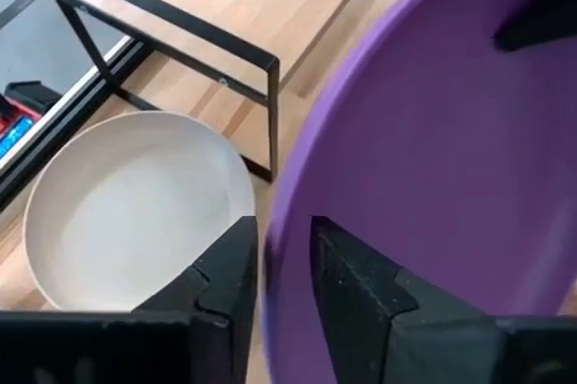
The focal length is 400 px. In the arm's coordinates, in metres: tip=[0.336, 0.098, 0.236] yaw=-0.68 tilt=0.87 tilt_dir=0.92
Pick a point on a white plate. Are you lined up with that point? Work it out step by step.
White plate: pixel (141, 194)
Going straight down, the gripper lands at: (289, 234)
Error right in the image: about -0.126 m
Error up in the image: about 0.129 m
Image right, in the arm's axes = (cos(yaw), sin(yaw)) = (cos(-0.68), sin(-0.68)) = (0.778, -0.629)
Image up, in the arm's axes = (-sin(yaw), cos(yaw)) = (0.629, 0.778)
Move = error right * image right + error up * image up = -0.126 * (0.778, -0.629) + 0.129 * (0.629, 0.778) = (-0.017, 0.180) m
Target = tip + move = (0.336, 0.098) + (-0.017, 0.180) = (0.319, 0.278) m
Length of the move = sqrt((-0.017)^2 + 0.180^2) = 0.181 m
Lined up (within 0.02 m)? 0.181 >= 0.02, so no
